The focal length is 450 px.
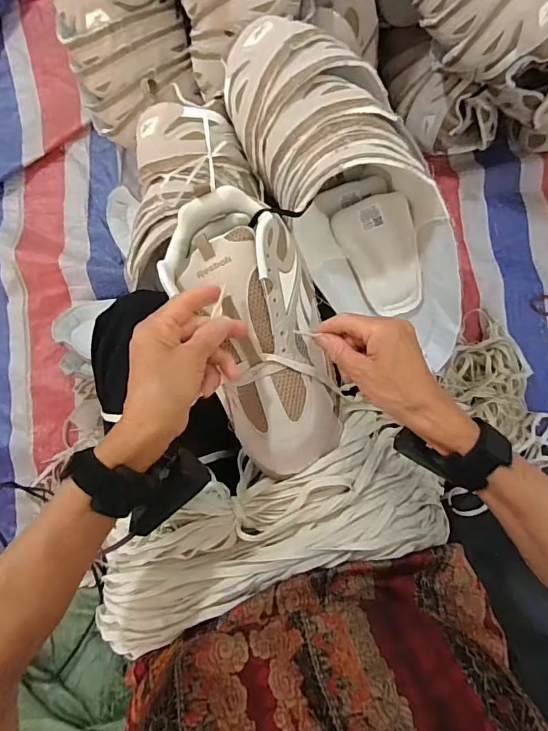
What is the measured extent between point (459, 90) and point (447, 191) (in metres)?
0.16

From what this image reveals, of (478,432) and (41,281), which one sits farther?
(41,281)

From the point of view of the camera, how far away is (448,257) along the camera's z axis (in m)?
0.46

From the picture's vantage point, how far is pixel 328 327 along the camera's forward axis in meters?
0.38

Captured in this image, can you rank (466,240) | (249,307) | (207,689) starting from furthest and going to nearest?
1. (466,240)
2. (249,307)
3. (207,689)

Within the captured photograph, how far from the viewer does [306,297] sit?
436 mm

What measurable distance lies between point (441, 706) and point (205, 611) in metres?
0.20

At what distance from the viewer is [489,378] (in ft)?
2.30

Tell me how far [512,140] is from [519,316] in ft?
1.00

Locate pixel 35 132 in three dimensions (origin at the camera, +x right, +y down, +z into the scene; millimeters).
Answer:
(-439, -429, 828)

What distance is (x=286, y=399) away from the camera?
1.270 ft

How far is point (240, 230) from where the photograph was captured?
1.288 ft

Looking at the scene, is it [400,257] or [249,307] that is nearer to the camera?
[249,307]

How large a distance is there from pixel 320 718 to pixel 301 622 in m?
0.07

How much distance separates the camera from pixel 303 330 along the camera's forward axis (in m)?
0.42

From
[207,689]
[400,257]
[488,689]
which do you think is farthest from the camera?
[400,257]

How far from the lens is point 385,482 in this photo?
1.335ft

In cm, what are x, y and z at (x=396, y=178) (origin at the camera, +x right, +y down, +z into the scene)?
(12.7, -19.5, 46.9)

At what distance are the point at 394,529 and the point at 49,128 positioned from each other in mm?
894

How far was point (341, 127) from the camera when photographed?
0.44 m

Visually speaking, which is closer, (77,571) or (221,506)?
(77,571)

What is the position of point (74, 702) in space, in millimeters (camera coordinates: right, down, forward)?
(-293, 494, 660)

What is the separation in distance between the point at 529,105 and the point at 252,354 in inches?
22.74
